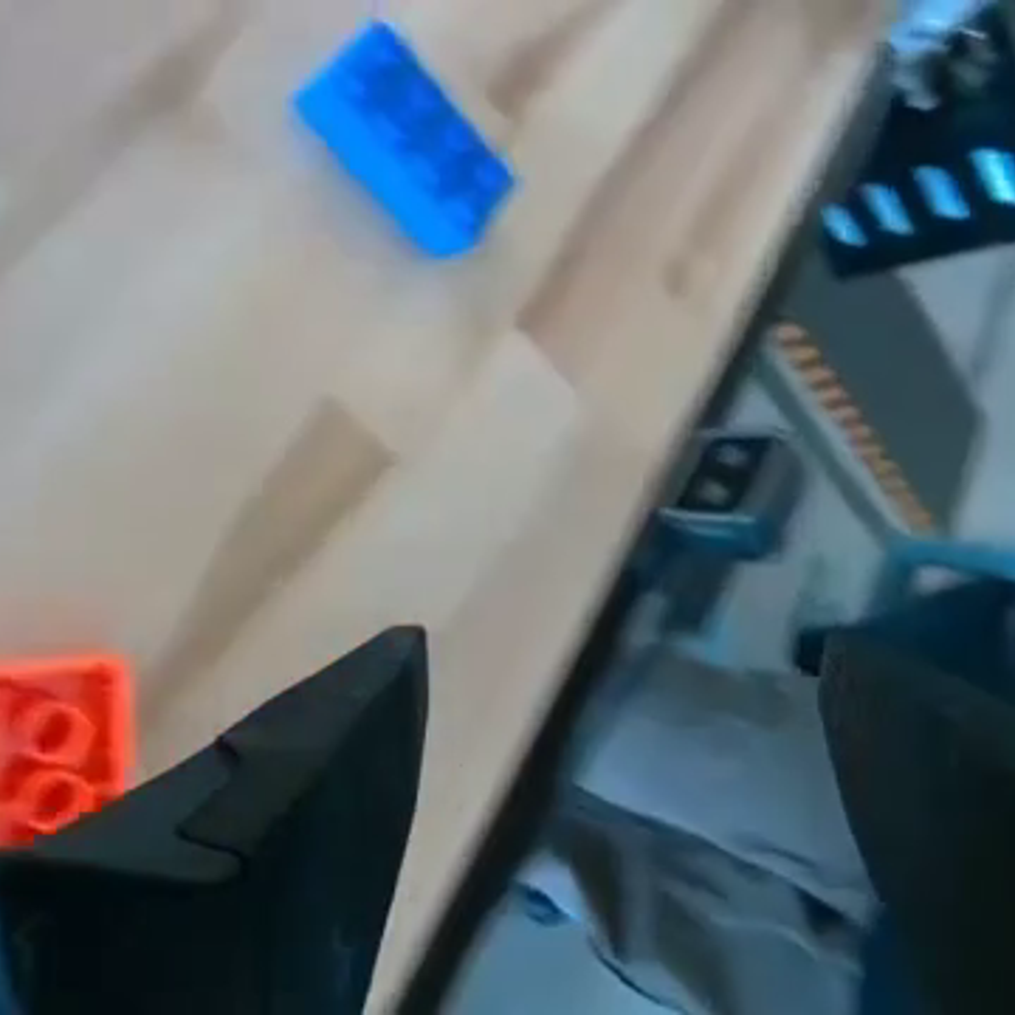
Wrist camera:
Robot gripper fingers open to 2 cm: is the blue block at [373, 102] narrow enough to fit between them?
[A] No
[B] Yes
[A] No
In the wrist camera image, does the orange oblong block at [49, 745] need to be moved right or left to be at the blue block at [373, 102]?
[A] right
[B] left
[A] right
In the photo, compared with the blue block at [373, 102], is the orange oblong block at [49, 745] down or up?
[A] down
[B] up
[A] down
